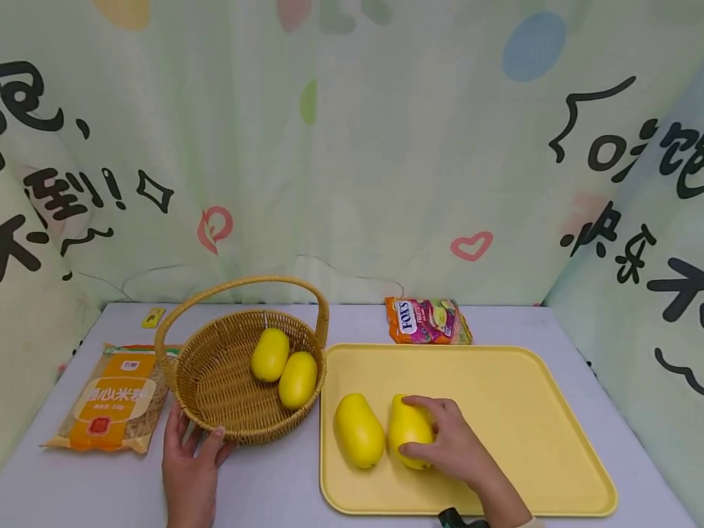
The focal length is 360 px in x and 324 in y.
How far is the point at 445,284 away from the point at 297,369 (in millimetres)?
386

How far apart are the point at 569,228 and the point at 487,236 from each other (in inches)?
5.80

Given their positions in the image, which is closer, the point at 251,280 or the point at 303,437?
the point at 251,280

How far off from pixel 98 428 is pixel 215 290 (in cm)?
33.5

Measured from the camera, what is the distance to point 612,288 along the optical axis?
0.700 m

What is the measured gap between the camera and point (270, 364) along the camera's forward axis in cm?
61.3

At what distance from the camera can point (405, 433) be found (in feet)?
1.799

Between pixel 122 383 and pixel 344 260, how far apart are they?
0.471m

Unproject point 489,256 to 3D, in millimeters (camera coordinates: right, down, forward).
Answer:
(278, -18, 756)

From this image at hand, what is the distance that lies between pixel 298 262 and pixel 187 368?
0.301 metres

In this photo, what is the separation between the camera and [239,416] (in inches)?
22.83

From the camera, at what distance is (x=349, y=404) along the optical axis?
22.74 inches

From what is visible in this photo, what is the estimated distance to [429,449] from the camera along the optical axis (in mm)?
491

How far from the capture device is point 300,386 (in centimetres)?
58.7

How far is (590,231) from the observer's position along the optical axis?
0.739m

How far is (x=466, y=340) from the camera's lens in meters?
0.748

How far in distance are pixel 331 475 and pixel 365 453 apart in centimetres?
6.2

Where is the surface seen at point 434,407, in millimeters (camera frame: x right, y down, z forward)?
(122, 239, 550)

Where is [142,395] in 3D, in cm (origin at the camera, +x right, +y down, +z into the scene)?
(-35.0, 24.3, 57.0)
